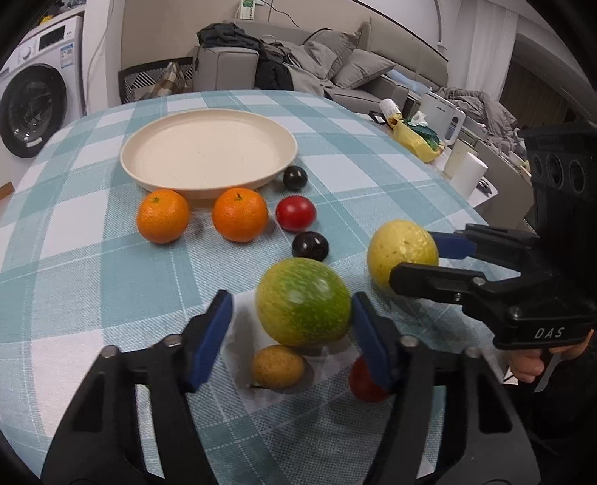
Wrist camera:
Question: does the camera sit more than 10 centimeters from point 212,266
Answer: Yep

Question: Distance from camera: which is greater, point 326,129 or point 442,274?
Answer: point 326,129

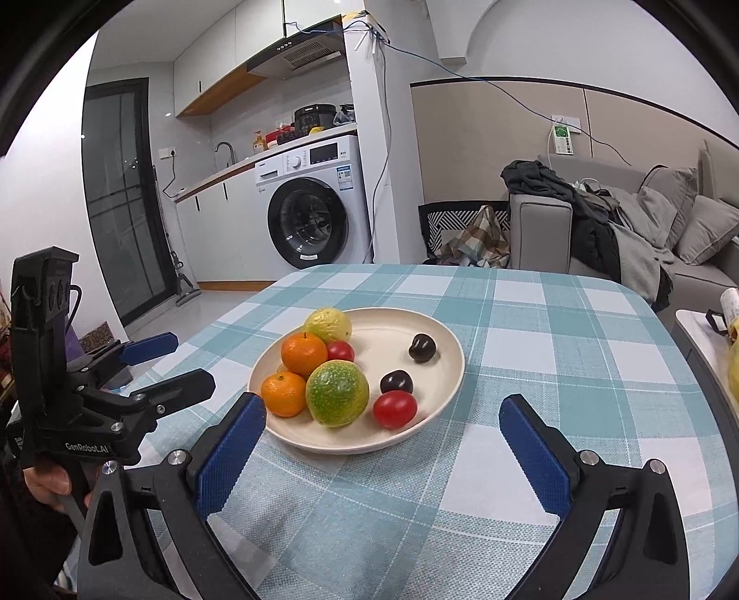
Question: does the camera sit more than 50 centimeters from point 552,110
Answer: Yep

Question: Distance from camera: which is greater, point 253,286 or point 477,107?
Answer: point 253,286

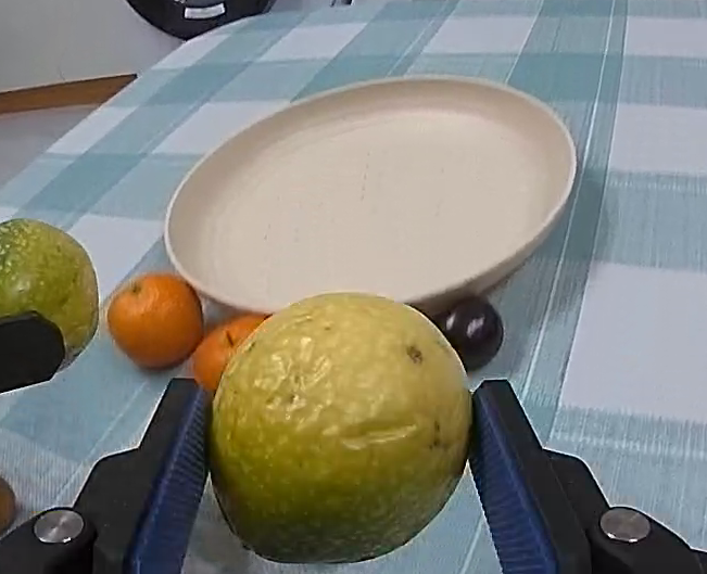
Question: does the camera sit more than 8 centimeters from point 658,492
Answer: Yep

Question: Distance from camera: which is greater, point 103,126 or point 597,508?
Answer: point 103,126

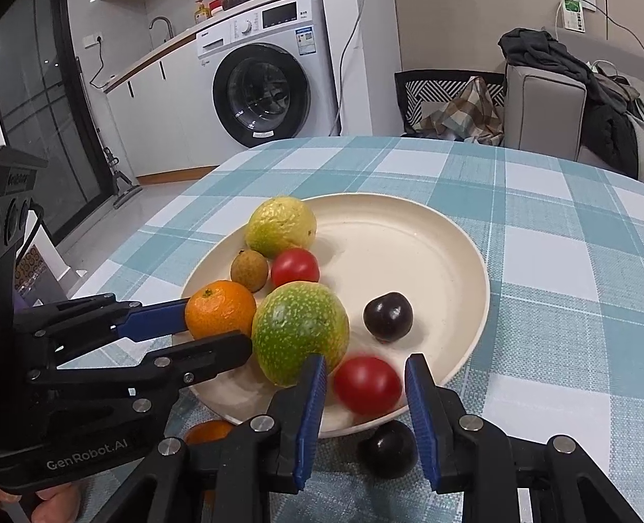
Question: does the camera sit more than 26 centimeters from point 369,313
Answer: Nope

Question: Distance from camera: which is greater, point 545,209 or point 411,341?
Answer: point 545,209

